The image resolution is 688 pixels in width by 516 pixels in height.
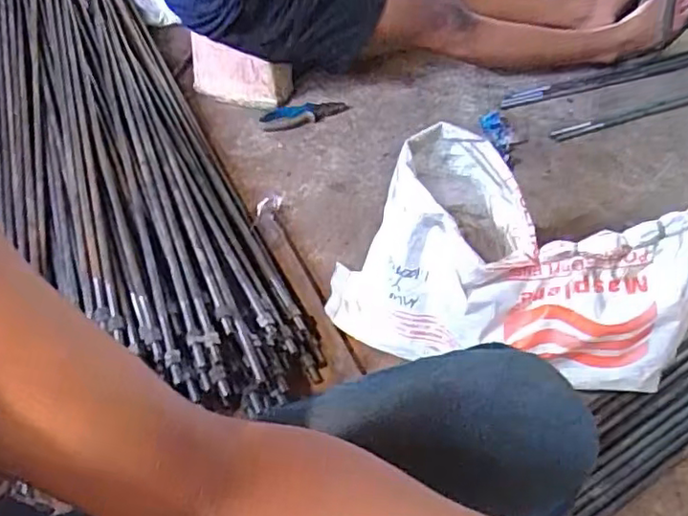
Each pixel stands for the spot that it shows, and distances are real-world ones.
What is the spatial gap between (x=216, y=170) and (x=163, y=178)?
117mm

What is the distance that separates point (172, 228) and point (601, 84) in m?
0.944

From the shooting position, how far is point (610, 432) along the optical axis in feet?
2.616

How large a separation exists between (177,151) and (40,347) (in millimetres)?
915

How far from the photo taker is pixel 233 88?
4.228ft

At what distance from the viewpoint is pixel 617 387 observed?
2.660ft

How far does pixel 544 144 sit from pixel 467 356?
889 mm

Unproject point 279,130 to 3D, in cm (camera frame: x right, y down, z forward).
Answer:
(-12.8, -25.3, 125.2)

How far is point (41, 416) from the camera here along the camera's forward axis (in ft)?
0.771

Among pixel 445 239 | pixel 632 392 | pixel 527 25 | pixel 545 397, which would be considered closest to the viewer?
pixel 545 397

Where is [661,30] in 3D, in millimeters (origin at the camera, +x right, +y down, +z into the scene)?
(648, -463, 1286)

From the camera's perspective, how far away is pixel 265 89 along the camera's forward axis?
1270 mm

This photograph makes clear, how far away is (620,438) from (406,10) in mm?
906

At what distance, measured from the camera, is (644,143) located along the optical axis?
1.203 meters

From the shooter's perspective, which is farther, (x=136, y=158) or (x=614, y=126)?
(x=614, y=126)

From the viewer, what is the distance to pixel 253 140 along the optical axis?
49.32 inches

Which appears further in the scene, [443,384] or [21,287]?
[443,384]

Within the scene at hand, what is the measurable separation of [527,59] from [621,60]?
7.75 inches

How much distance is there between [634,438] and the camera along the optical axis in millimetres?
792

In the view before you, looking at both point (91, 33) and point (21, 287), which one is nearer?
point (21, 287)

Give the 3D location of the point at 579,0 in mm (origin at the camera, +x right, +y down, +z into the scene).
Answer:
(520, -568, 1398)

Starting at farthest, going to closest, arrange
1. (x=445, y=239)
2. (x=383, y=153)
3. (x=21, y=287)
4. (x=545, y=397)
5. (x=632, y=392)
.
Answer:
1. (x=383, y=153)
2. (x=632, y=392)
3. (x=445, y=239)
4. (x=545, y=397)
5. (x=21, y=287)

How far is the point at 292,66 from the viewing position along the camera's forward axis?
49.47 inches
